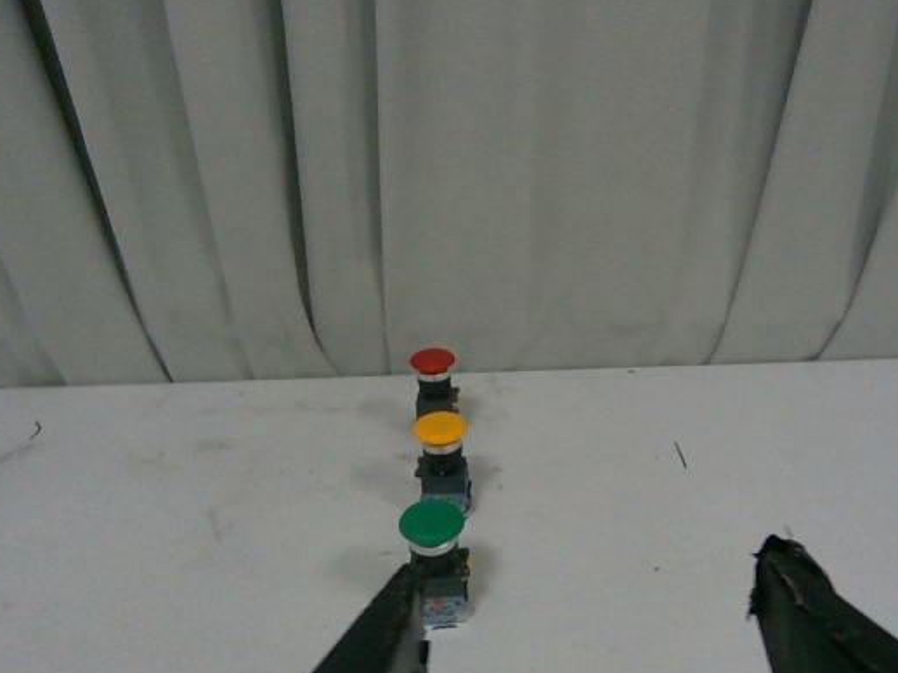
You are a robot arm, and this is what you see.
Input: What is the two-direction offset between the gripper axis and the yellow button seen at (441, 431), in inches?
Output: 2.1 inches left; 7.2 inches down
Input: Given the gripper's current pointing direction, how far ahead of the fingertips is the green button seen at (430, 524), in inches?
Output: Approximately 9.4 inches
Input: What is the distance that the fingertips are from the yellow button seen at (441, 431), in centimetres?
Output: Approximately 38.9 centimetres
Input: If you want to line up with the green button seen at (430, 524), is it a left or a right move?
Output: Left
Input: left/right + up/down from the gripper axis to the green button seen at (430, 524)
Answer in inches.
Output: 2.0 inches left; 7.3 inches down
